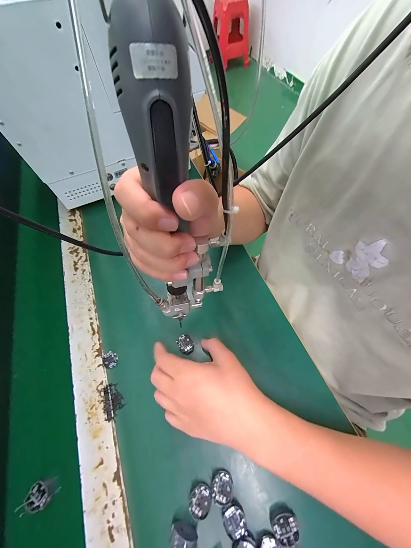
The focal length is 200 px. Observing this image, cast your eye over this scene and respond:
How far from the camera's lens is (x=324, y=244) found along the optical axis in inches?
10.43

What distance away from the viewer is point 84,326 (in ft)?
1.11

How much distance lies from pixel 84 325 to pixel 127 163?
0.33m

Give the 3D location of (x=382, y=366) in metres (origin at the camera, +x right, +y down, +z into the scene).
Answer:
(0.207, 0.109, 0.236)

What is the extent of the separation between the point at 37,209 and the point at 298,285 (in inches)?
34.93

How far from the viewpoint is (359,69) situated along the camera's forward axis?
163 mm

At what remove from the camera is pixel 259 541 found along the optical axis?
0.22 m

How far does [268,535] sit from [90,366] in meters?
0.30

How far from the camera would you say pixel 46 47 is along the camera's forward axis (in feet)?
0.97

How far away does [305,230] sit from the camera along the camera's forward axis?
0.935ft

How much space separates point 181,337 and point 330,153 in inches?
12.11

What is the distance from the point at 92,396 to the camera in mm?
292

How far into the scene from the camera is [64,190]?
40.6cm

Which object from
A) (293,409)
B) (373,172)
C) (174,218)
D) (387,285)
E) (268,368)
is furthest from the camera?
(268,368)

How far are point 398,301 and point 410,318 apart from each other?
1.9 centimetres

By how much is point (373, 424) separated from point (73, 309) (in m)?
0.58

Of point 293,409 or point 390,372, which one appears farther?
point 293,409

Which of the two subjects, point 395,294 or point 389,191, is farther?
point 395,294

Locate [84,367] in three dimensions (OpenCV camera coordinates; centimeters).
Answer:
(-18.6, 14.3, 31.0)

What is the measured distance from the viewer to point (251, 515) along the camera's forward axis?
230mm

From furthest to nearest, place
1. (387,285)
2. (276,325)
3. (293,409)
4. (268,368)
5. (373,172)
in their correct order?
(276,325) → (268,368) → (293,409) → (387,285) → (373,172)

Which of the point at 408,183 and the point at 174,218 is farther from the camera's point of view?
the point at 408,183

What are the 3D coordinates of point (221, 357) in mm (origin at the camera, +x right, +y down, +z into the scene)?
(20, 106, 256)
